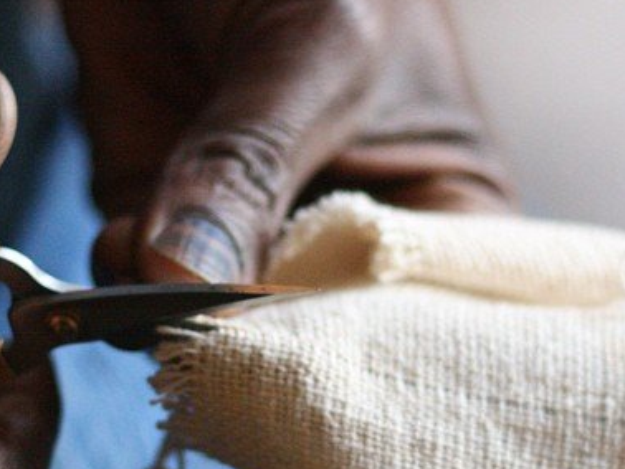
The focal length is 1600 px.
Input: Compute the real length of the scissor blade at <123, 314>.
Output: 2.0 in
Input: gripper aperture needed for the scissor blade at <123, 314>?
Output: 0.4 in
